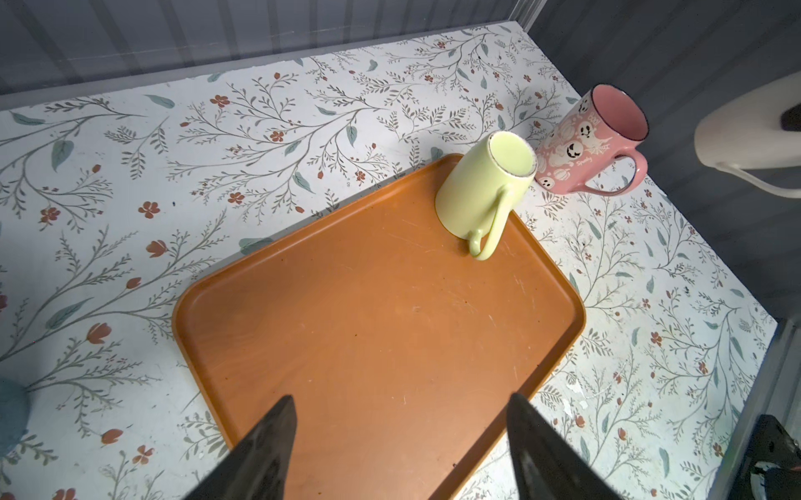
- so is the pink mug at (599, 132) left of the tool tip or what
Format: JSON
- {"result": false}
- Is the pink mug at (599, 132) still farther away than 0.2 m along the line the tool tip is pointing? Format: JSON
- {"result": true}
